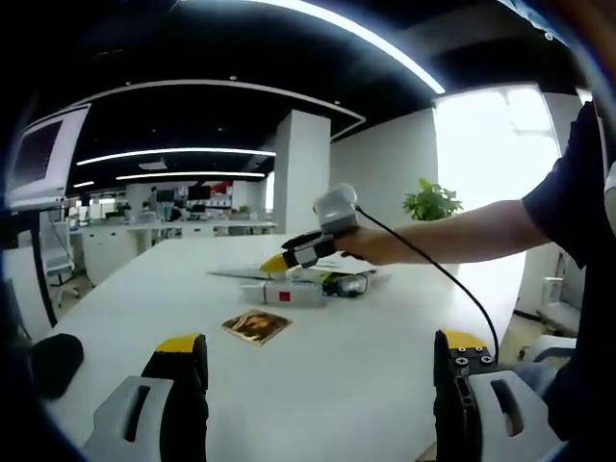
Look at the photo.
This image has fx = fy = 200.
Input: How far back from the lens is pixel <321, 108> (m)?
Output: 2.79 meters
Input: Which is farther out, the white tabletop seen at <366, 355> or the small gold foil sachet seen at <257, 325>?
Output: the small gold foil sachet
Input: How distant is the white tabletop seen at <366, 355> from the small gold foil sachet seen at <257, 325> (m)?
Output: 0.13 meters
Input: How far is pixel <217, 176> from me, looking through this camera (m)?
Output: 5.27 meters
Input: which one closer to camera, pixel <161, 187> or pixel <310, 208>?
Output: pixel <310, 208>
